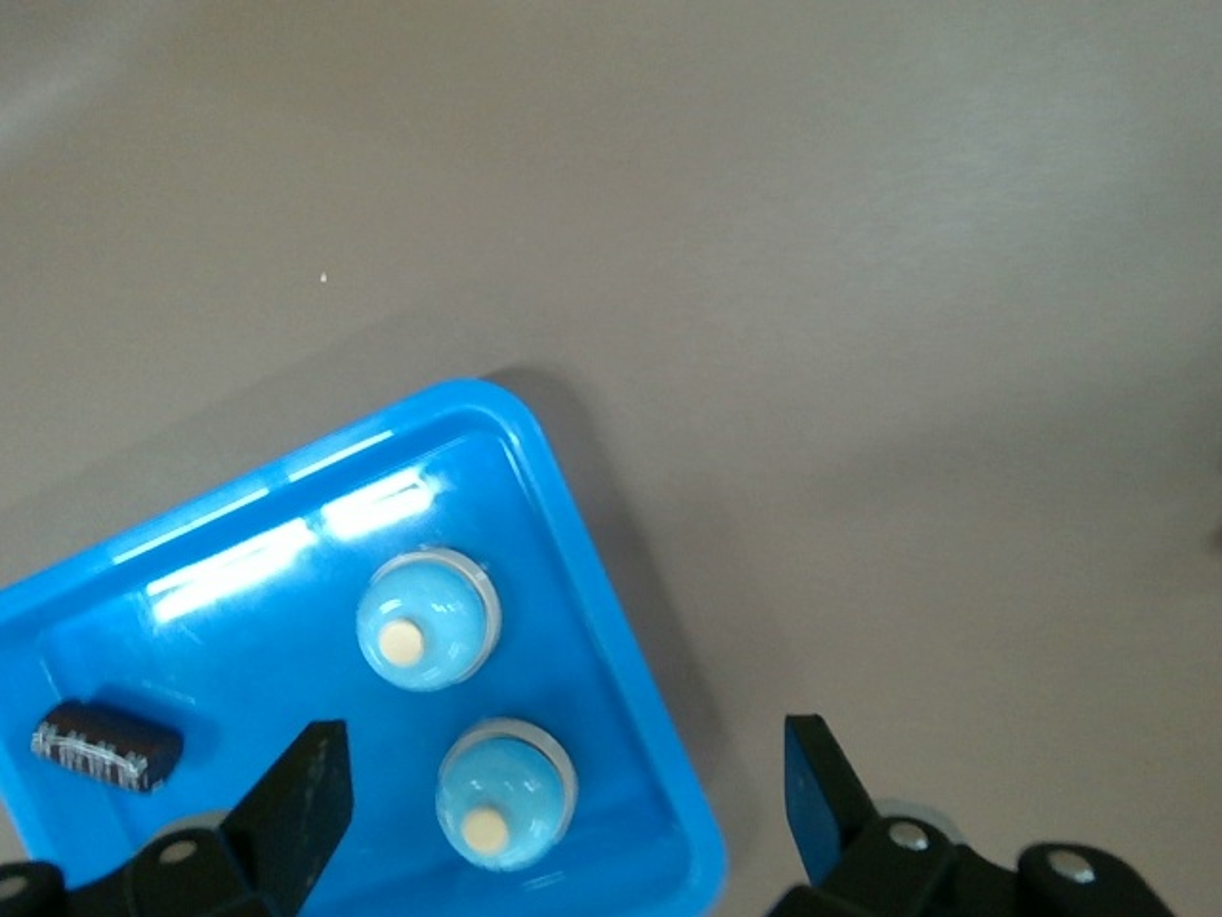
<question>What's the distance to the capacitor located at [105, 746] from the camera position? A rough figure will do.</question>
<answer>36 cm</answer>
